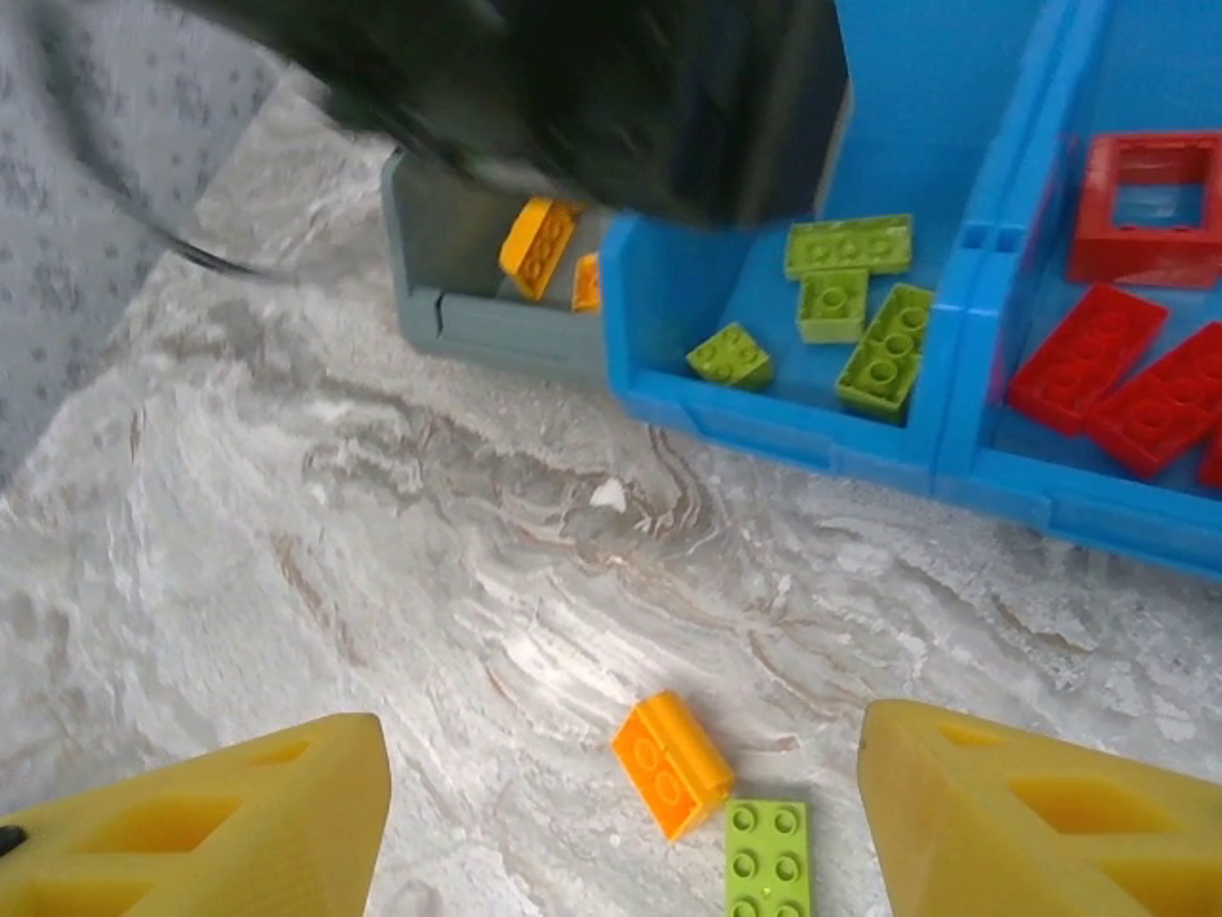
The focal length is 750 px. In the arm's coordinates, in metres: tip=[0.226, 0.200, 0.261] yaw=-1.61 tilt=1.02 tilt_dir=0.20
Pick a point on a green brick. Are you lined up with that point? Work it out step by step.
Green brick: at (766, 849)
Going straight down, the gripper lands at: (847, 843)
Gap right in the picture: about -0.028 m
Gap up in the picture: about -0.002 m
Picture right, in the arm's axes = (cos(yaw), sin(yaw)) = (cos(-1.61), sin(-1.61)) = (-0.039, -0.999)
Picture up, in the arm's axes = (-sin(yaw), cos(yaw)) = (0.999, -0.039)
Move = gap right * picture right + gap up * picture up = -0.028 * (-0.039, -0.999) + (-0.002) * (0.999, -0.039) = (-0.001, 0.028) m
Goal = tip + move = (0.226, 0.200) + (-0.001, 0.028) = (0.225, 0.228) m
Distance to move = sqrt((-0.001)^2 + 0.028^2) = 0.028 m
Lined up (within 0.02 m)? 0.028 >= 0.02, so no
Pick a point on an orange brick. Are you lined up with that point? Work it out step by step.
Orange brick: at (673, 767)
Going straight down, the gripper lands at: (847, 843)
Gap right in the picture: about -0.060 m
Gap up in the picture: about 0.029 m
Picture right, in the arm's axes = (cos(yaw), sin(yaw)) = (cos(-1.61), sin(-1.61)) = (-0.039, -0.999)
Picture up, in the arm's axes = (-sin(yaw), cos(yaw)) = (0.999, -0.039)
Move = gap right * picture right + gap up * picture up = -0.060 * (-0.039, -0.999) + 0.029 * (0.999, -0.039) = (0.031, 0.059) m
Goal = tip + move = (0.226, 0.200) + (0.031, 0.059) = (0.257, 0.259) m
Distance to move = sqrt(0.031^2 + 0.059^2) = 0.067 m
Lined up (within 0.02 m)? 0.067 >= 0.02, so no
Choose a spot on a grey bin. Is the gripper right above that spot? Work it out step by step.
Grey bin: at (476, 323)
Going straight down, the gripper lands at: (847, 843)
Gap right in the picture: about -0.151 m
Gap up in the picture: about 0.260 m
Picture right, in the arm's axes = (cos(yaw), sin(yaw)) = (cos(-1.61), sin(-1.61)) = (-0.039, -0.999)
Picture up, in the arm's axes = (-sin(yaw), cos(yaw)) = (0.999, -0.039)
Move = gap right * picture right + gap up * picture up = -0.151 * (-0.039, -0.999) + 0.260 * (0.999, -0.039) = (0.266, 0.141) m
Goal = tip + move = (0.226, 0.200) + (0.266, 0.141) = (0.492, 0.341) m
Distance to move = sqrt(0.266^2 + 0.141^2) = 0.301 m
Lined up (within 0.02 m)? 0.301 >= 0.02, so no
